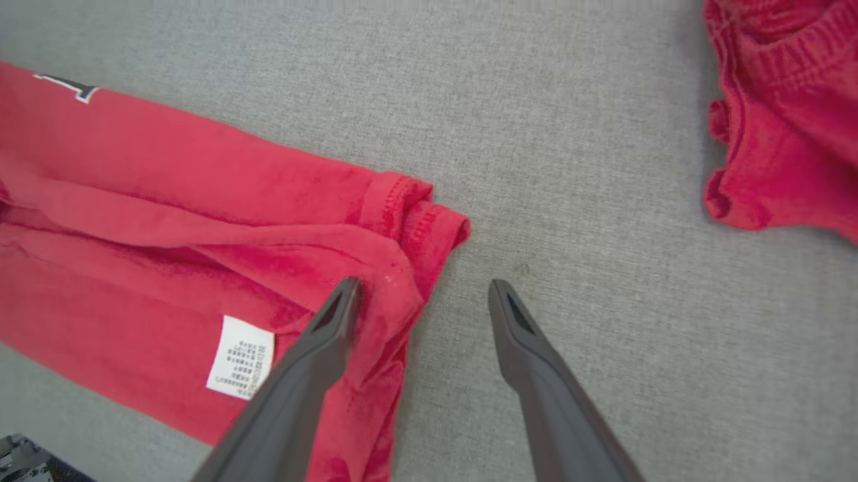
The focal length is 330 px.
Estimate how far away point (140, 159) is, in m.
0.159
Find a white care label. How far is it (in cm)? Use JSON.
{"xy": [245, 347], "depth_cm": 13.9}
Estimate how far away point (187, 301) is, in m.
0.145
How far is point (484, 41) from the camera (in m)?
0.160
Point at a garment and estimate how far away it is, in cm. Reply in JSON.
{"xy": [179, 225], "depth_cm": 14.3}
